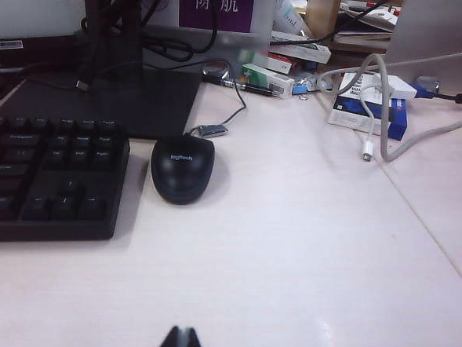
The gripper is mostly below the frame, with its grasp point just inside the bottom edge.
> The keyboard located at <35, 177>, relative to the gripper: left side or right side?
left
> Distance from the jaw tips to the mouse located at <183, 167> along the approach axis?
23.0cm
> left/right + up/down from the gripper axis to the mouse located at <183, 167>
left 2.5cm, down 6.1cm
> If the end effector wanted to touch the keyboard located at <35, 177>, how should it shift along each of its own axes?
left 14.5cm, down 5.7cm, forward 20.1cm
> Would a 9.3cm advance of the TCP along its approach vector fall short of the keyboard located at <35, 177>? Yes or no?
yes
